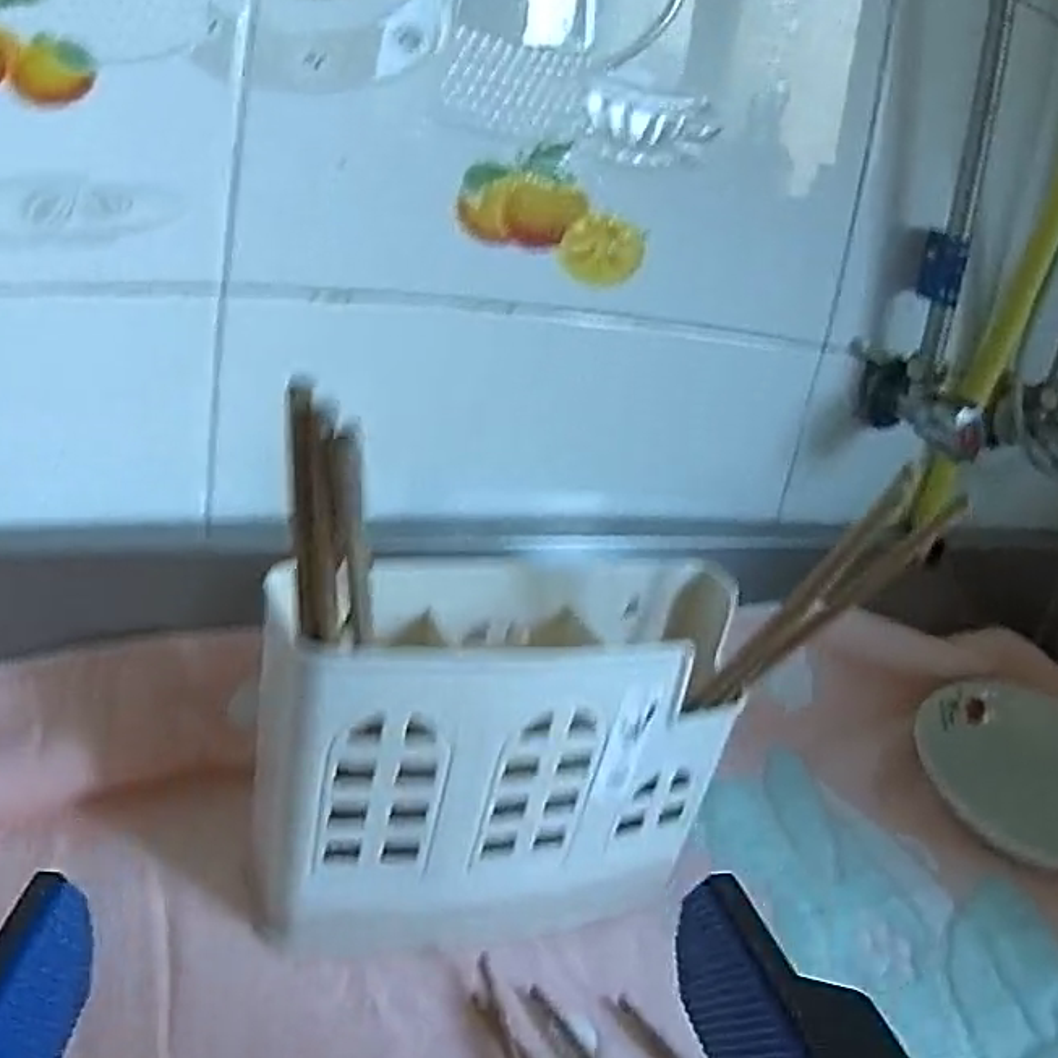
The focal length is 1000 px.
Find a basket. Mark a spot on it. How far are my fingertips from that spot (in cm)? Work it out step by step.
Where the fingertips would meet: pixel (383, 892), depth ≈ 13.1 cm
Basket: pixel (469, 794), depth ≈ 36.1 cm
Ahead = object depth - fingertip depth = 36.1 - 13.1 = 23.0 cm
Right of the fingertips ≈ 3.1 cm
Down from the fingertips ≈ 2.5 cm
Distance = √(ahead² + right² + down²) = √(23.0² + 3.1² + 2.5²) = 23.3 cm
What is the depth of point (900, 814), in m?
0.514
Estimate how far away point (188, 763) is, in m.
0.459
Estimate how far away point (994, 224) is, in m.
0.492
